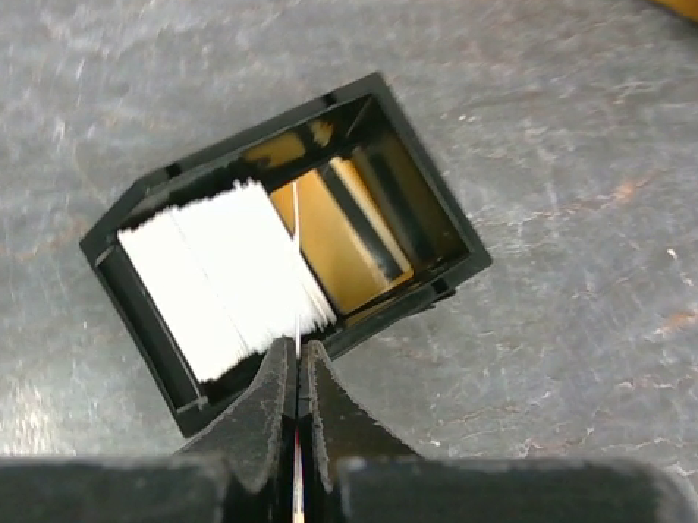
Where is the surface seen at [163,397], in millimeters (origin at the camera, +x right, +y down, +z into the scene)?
(-97, 71, 291)

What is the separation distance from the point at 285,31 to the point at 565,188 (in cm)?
22.6

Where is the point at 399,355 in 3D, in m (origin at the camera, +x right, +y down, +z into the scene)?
(0.031, 0.059, 0.364)

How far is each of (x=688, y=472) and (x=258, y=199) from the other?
1.134ft

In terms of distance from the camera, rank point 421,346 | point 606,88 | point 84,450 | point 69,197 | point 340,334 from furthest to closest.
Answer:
1. point 606,88
2. point 421,346
3. point 69,197
4. point 84,450
5. point 340,334

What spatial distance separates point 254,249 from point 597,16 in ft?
1.157

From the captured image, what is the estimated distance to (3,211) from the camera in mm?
318

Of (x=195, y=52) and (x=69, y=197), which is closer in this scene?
(x=69, y=197)

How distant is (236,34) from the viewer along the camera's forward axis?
38.3 cm

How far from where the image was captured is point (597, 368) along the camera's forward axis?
40.1cm

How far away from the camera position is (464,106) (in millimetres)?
419

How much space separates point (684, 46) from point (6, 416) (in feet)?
1.834

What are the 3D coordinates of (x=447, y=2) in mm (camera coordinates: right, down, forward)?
(72, -190, 436)

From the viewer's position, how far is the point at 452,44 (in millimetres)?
428

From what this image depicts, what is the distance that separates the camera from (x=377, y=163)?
1.171 feet

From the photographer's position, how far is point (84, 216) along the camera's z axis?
1.081 feet

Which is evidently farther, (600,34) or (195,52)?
(600,34)

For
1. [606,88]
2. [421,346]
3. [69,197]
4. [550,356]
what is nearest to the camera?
[69,197]

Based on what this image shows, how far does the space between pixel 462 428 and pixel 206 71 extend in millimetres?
282

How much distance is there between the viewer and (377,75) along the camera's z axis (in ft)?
1.031

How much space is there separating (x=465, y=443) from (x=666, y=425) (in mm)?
152

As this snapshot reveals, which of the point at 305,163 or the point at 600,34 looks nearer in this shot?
the point at 305,163

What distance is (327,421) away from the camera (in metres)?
0.092
